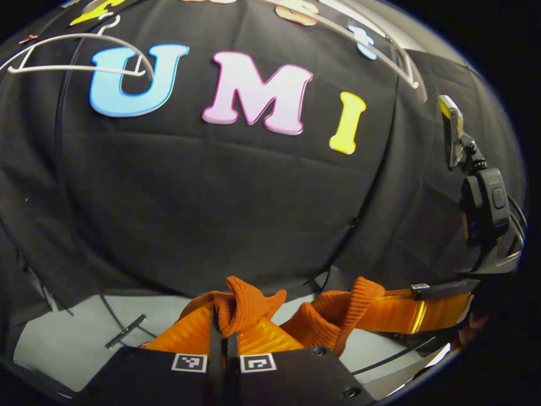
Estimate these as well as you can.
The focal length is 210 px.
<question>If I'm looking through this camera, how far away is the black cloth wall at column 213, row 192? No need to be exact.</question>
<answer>64 centimetres</answer>
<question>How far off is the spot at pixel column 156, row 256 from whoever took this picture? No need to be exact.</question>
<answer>69 centimetres</answer>
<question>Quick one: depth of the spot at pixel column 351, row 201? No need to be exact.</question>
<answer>95 centimetres</answer>
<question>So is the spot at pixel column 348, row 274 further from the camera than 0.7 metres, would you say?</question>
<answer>yes</answer>
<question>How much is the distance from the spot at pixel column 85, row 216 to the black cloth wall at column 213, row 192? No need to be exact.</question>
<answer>50 centimetres</answer>
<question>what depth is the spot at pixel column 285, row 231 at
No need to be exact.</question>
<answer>85 centimetres</answer>
